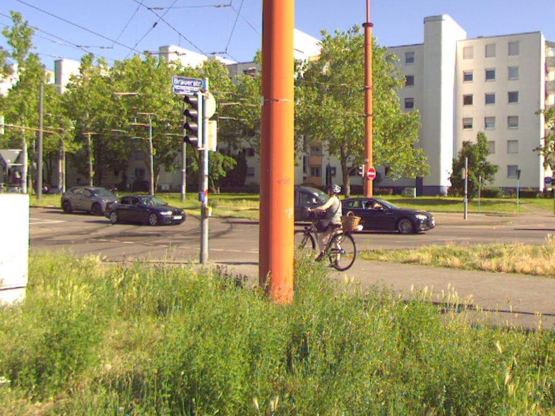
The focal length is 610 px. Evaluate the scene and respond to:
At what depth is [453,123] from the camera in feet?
237

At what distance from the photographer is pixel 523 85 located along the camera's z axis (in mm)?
68036

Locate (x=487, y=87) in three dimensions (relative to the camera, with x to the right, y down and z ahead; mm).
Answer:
(25009, -13738, 70180)

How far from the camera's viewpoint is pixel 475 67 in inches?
2788

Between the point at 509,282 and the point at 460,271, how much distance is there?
132 centimetres

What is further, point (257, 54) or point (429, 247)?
point (429, 247)

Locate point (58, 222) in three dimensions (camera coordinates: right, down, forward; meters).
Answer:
(-9.60, 0.60, 27.21)

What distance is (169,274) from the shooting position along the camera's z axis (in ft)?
25.6

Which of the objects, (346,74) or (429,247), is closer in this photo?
(429,247)

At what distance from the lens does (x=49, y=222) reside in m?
27.2

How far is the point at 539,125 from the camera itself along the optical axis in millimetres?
69394

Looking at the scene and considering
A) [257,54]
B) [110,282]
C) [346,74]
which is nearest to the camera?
[257,54]

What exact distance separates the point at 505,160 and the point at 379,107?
75.4 feet

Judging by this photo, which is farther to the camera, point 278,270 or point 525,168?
point 525,168

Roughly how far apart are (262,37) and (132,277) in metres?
3.42

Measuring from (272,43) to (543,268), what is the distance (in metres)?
6.86

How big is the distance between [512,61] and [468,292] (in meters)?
67.2

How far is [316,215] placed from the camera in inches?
479

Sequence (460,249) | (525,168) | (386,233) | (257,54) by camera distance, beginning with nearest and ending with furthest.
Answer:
(257,54) → (460,249) → (386,233) → (525,168)

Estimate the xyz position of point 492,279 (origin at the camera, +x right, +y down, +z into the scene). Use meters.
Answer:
(3.62, 1.15, 10.04)

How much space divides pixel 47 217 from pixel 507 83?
5608cm

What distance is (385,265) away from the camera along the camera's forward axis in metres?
11.9

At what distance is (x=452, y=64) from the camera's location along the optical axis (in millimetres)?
72150
